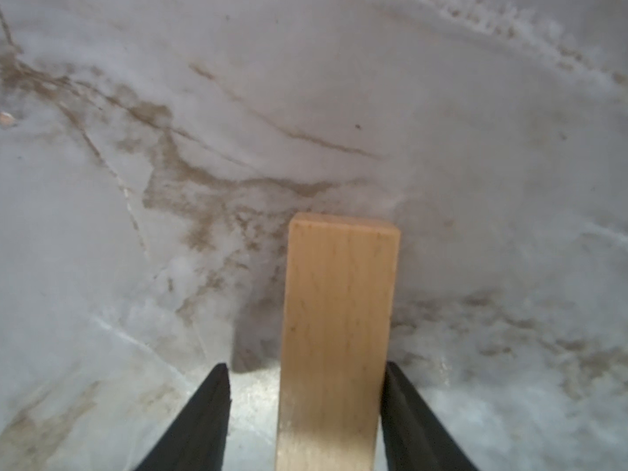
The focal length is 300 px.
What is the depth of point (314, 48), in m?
0.09
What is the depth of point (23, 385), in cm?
11.0
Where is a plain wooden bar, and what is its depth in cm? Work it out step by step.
Location: (343, 251)
Edges: (282, 343), (386, 352)
Apparent size = sqrt((386 - 282)**2 + (352 - 343)**2) = 104 px
Physical size ~ 2.9 cm
Depth = focal length * physical size / apparent size = 300 * 2.9 / 104 = 8.4 cm
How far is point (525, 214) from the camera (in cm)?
8.7
